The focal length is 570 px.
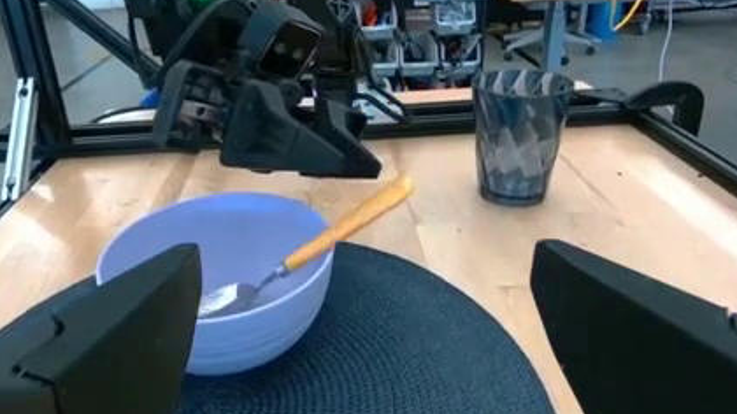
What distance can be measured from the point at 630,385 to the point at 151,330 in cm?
6.8

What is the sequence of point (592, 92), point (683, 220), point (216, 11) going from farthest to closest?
point (592, 92) > point (683, 220) > point (216, 11)

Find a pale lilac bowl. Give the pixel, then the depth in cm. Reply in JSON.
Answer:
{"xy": [216, 276], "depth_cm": 41.6}

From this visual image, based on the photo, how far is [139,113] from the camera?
774mm

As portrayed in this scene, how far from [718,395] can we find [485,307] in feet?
1.19

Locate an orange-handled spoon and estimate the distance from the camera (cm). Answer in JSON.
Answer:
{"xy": [343, 225], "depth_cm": 35.3}

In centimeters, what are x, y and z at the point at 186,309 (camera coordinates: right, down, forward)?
(-3.1, 1.7, 9.5)

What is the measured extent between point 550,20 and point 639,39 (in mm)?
2151

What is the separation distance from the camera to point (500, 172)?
548 mm

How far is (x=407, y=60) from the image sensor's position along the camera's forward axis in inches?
90.54

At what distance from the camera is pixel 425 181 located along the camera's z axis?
605 mm

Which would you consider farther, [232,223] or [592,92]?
[592,92]

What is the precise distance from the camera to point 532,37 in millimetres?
3828

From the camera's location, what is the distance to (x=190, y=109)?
0.34m

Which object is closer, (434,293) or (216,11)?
(216,11)

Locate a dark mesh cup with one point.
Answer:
[518,137]

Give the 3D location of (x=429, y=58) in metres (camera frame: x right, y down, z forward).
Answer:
(0.238, -0.597, 2.290)

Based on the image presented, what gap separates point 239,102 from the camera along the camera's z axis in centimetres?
35.2

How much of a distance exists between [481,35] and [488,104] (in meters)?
1.88

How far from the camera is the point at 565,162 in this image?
2.105 ft
